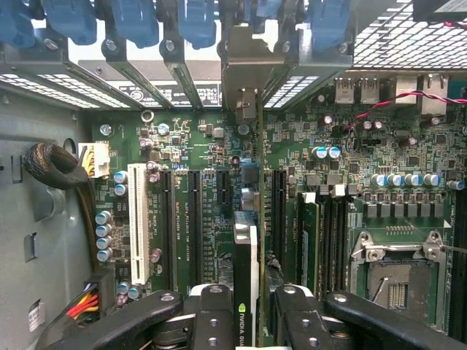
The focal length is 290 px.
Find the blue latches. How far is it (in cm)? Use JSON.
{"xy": [139, 22], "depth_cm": 8.7}
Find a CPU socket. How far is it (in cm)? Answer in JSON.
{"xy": [398, 281], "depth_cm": 22.2}
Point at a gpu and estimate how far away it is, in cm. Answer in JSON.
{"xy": [246, 247], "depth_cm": 13.7}
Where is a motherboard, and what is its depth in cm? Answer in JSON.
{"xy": [211, 146], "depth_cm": 21.1}
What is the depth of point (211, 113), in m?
0.209
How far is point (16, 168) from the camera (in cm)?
14.3
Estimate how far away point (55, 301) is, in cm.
17.5
